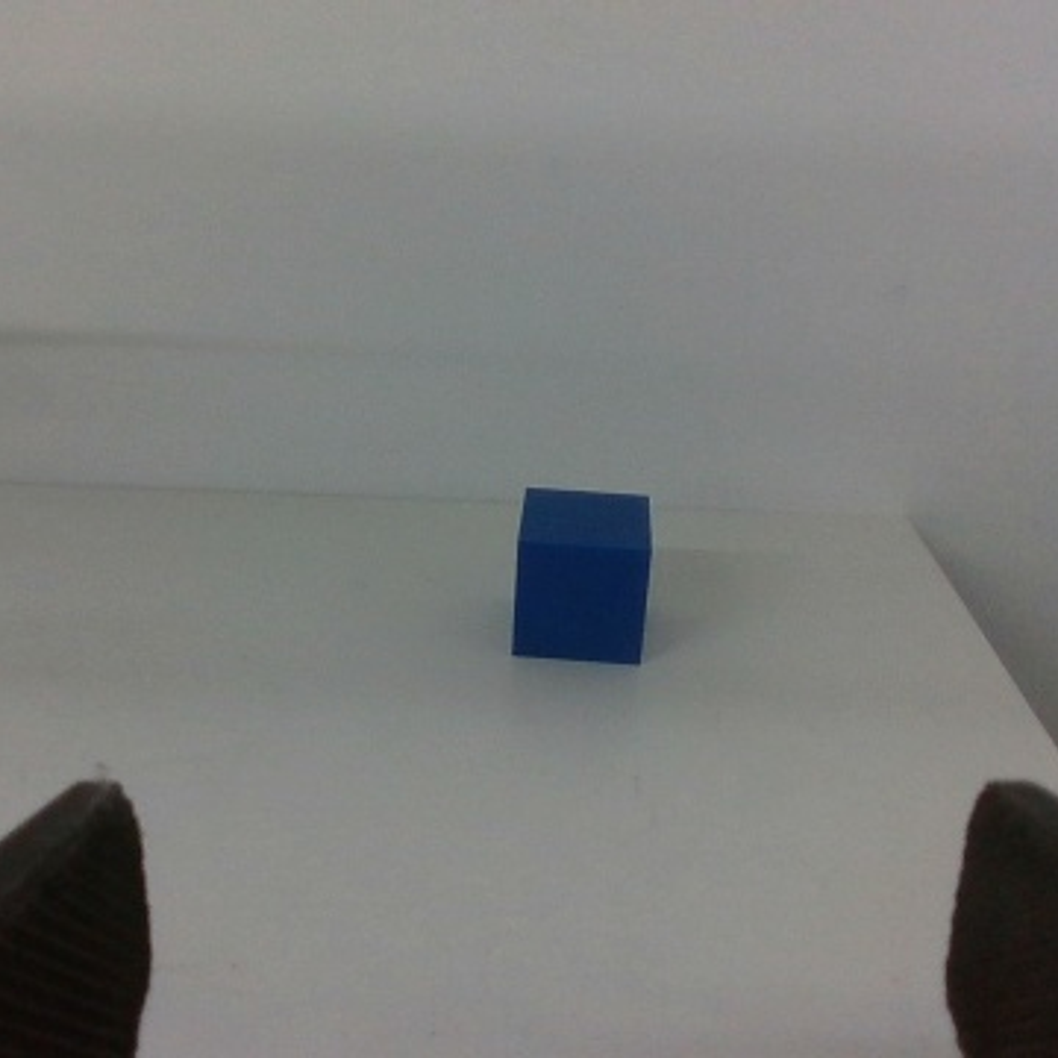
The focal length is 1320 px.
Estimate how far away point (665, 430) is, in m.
0.639
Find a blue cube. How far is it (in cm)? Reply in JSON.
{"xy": [583, 556], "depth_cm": 49.3}
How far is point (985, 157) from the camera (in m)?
0.583
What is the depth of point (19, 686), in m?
0.490
